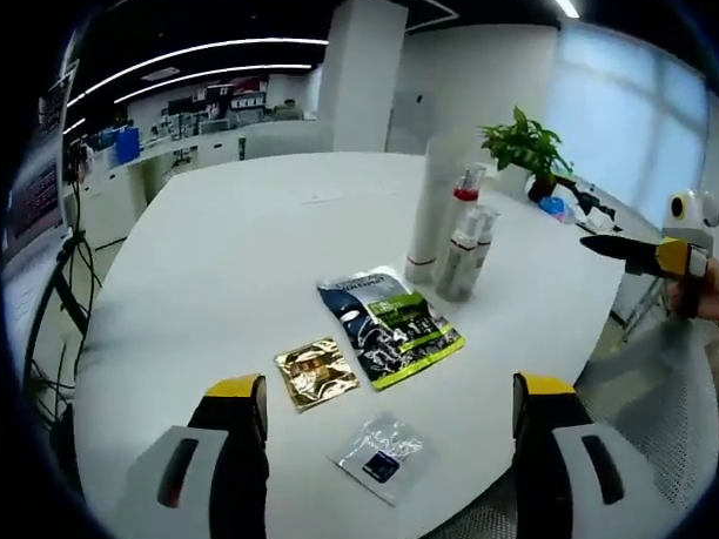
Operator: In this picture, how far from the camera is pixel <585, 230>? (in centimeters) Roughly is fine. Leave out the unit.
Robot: 68
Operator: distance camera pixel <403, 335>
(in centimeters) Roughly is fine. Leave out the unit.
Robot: 25
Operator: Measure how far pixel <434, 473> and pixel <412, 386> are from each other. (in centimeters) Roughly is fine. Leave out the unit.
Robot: 9
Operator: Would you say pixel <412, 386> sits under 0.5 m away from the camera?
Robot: Yes.
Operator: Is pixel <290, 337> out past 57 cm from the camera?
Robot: No.
